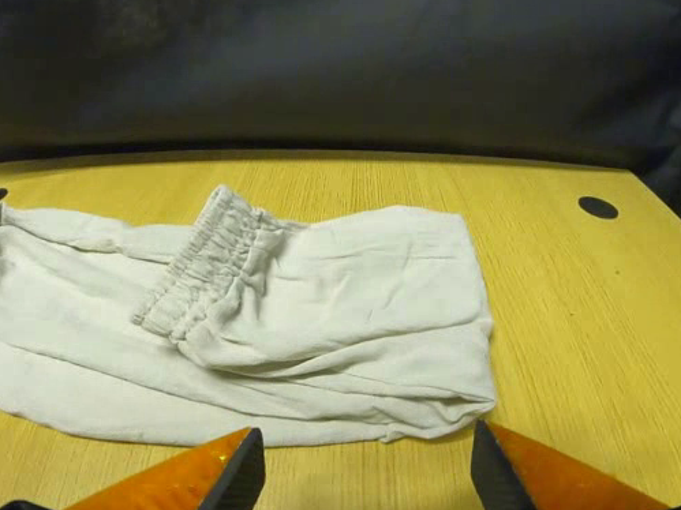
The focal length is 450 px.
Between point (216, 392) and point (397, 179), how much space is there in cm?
40.6

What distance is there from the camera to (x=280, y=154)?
0.648m

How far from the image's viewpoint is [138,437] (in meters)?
0.240

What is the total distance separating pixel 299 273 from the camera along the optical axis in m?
0.339

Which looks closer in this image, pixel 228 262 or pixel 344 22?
pixel 228 262

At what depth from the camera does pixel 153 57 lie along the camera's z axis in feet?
1.718

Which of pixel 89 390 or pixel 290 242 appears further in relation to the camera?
pixel 290 242

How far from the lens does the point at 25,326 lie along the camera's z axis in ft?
1.109

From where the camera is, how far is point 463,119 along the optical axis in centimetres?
57.5

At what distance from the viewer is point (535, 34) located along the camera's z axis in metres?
0.476

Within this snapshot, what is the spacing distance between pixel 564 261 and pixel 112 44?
0.670 metres

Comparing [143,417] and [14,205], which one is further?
[14,205]

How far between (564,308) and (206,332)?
30.1 cm

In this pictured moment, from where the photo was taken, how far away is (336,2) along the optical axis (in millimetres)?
463

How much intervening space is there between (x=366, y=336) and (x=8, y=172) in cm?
78.8

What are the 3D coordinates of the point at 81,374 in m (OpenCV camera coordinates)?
(-0.201, 0.104, 0.285)

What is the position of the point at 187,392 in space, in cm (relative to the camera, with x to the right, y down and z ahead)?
(-10.4, 10.5, 27.1)

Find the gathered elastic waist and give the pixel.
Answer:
(206, 265)
